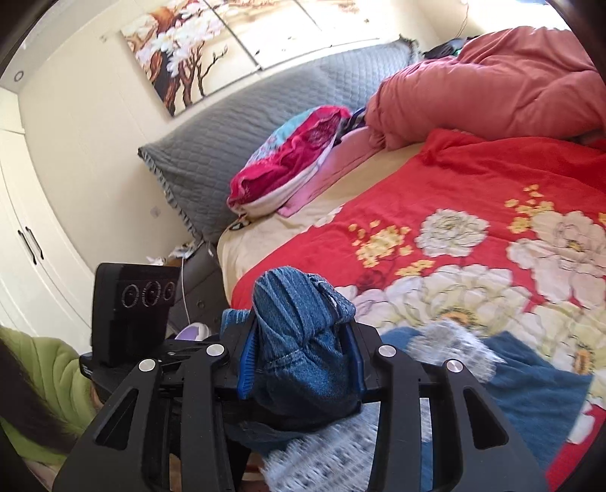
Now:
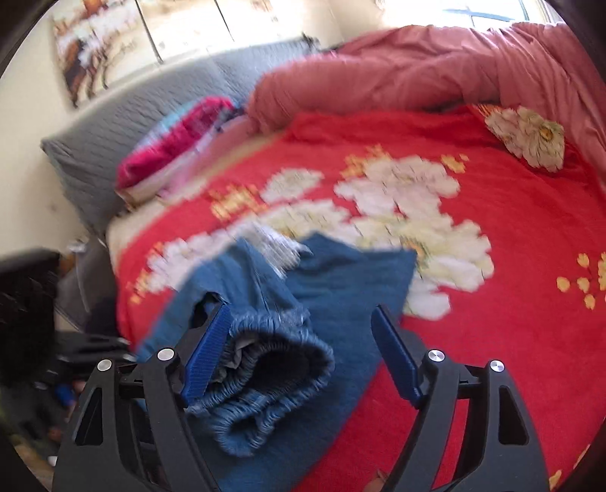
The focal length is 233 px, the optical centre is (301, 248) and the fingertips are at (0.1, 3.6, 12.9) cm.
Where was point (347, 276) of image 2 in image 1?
[534, 401]
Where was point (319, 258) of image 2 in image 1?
[512, 375]
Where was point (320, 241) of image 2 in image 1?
[510, 345]
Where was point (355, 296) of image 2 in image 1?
[537, 428]
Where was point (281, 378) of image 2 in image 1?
out of view
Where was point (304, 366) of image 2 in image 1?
out of view
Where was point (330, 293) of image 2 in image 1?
[515, 420]
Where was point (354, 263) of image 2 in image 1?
[544, 386]
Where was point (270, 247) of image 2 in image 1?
[463, 354]
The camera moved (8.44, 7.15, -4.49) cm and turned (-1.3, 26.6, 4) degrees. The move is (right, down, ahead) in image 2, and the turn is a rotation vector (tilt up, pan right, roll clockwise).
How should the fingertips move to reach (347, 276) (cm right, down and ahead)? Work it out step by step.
Match in image 1: (534, 401)
Lens distortion: too large to triangulate
Depth ≈ 17.4 cm
Right of the camera ≈ 3.6 cm
Down from the camera ≈ 2.1 cm
Offset = (right, down, depth) − fingertips = (3.6, 2.1, 17.4) − (0.1, 3.6, 12.9) = (3.5, -1.5, 4.5) cm
Between the fingers? no
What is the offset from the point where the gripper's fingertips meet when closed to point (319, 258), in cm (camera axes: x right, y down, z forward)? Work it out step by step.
Match in image 1: (512, 375)
Lens distortion: too large to triangulate
Depth ≈ 19.6 cm
Right of the camera = (x − centre x) × depth / focal length = (319 − 301) × 19.6 / 233 = 1.5 cm
Down from the camera = (y − centre y) × depth / focal length = (258 − 248) × 19.6 / 233 = 0.8 cm
Offset = (right, down, depth) − fingertips = (1.5, 0.8, 19.6) − (0.1, 3.6, 12.9) = (1.4, -2.8, 6.7) cm
Between the fingers? no
